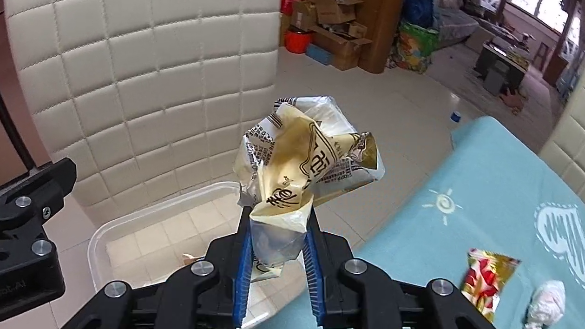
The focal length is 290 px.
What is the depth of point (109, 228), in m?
0.344
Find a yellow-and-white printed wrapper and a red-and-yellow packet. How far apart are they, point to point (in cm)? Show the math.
Yellow-and-white printed wrapper: at (303, 155), depth ≈ 10.7 cm
Red-and-yellow packet: at (489, 273), depth ≈ 17.5 cm
Gap in the image plane ≈ 20.3 cm
Depth gap = 17.5 − 10.7 = 6.8 cm
Straight-line distance = √(gap in the image plane² + depth gap²) = √(20.3² + 6.8²) = 21.4 cm
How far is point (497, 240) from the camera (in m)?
0.219
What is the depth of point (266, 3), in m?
0.391
